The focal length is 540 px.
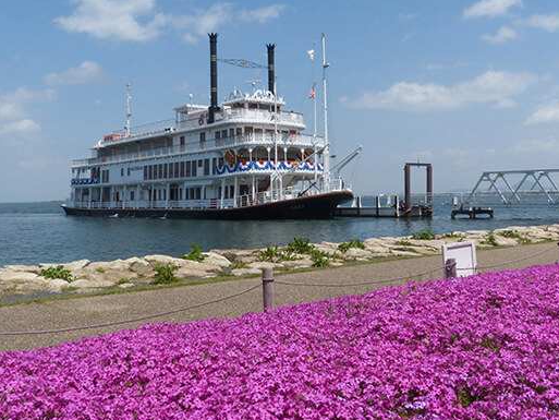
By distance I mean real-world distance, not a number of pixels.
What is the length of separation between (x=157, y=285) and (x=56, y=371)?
7.29m

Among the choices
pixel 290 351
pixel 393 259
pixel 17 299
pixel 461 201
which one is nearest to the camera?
pixel 290 351

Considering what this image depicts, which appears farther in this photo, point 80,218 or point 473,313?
point 80,218

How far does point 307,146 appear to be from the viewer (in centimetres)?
4627

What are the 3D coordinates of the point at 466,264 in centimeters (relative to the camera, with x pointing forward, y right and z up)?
(994, 347, -101)

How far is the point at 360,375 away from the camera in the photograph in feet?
14.3

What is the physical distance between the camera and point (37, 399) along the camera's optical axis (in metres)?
4.18

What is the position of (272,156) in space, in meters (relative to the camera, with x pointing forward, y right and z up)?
(46.87, -0.57, 4.67)

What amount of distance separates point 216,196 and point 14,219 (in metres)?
33.7

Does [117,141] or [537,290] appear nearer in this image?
[537,290]

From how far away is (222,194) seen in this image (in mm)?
47938

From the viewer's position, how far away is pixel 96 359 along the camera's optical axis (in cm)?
508

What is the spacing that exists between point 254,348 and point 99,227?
43.7 m

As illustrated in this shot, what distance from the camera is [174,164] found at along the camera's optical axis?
2064 inches

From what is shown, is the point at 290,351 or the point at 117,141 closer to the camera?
the point at 290,351

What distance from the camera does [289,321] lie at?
6371mm

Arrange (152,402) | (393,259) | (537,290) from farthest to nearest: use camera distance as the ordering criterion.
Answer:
(393,259)
(537,290)
(152,402)

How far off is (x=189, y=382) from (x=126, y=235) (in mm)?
34746

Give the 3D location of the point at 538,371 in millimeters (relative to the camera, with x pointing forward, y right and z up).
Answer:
(4157, 2004, -1245)

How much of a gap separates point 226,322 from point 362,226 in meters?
37.3

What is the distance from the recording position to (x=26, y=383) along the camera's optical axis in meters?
4.58

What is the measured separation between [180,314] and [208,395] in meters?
4.64

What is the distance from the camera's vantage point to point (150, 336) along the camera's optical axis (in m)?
5.89
